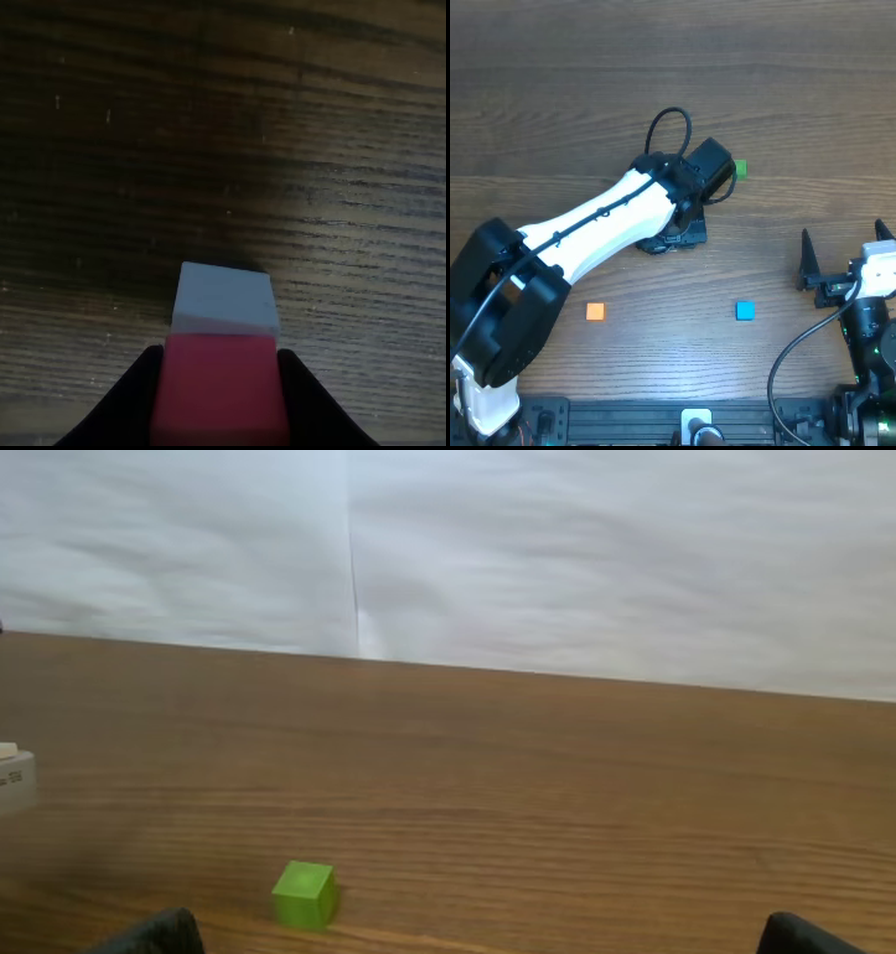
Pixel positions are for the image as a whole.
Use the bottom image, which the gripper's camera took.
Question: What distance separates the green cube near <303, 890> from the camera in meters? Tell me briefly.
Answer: 0.306 m, roughly.

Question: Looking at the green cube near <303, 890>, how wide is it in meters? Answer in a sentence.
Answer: I'd estimate 0.036 m.

